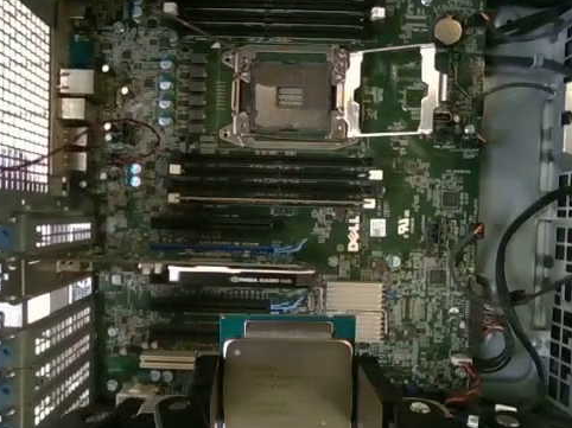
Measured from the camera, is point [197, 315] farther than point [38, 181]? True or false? true
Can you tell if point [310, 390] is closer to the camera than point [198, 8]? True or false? true
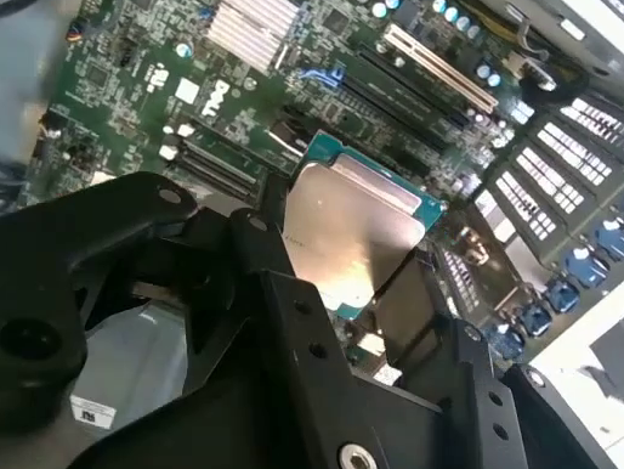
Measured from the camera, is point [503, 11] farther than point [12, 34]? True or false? false
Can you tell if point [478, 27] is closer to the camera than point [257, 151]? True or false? true
